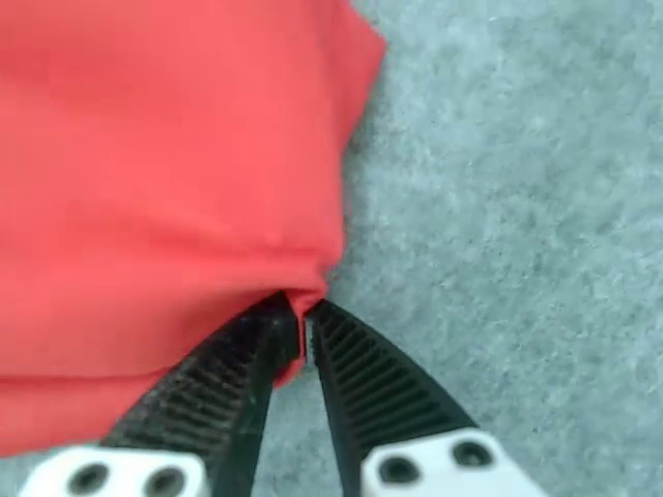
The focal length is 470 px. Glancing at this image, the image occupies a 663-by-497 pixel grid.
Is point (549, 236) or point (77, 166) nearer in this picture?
point (77, 166)

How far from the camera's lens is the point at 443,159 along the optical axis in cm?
12.8

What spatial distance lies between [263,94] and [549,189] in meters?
0.084

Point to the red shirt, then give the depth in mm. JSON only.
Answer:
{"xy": [165, 156], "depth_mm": 116}

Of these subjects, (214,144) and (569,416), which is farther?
(569,416)

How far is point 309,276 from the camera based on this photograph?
0.120 metres

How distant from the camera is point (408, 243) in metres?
0.130

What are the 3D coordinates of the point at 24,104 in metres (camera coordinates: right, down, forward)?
(-0.070, -0.032, 0.110)

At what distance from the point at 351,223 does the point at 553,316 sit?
70 mm

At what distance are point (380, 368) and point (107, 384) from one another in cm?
7.4

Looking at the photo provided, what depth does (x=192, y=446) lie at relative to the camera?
0.080m

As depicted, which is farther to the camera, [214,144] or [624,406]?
[624,406]

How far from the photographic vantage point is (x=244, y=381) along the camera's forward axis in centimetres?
9.4

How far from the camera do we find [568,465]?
154 mm

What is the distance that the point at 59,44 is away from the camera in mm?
108

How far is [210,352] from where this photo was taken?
0.102 m

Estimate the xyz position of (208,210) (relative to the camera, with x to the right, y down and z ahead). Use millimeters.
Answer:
(-29, -8, 118)
